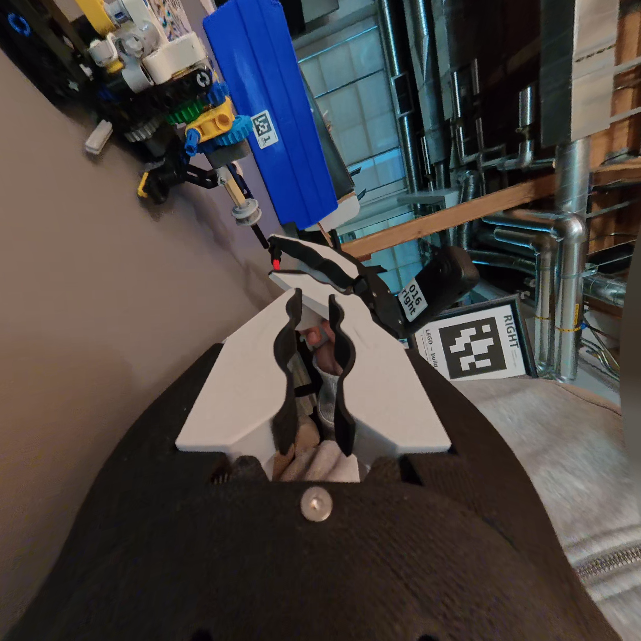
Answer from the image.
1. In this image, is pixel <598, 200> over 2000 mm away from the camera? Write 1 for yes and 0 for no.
1
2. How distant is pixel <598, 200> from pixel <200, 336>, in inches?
Roughly 148.2 in.
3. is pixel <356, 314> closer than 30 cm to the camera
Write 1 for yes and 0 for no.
1
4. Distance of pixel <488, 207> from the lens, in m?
I'd say 2.715 m.
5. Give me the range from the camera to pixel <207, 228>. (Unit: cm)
19.6 cm or so.
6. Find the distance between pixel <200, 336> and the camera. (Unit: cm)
I'd say 15.0 cm.
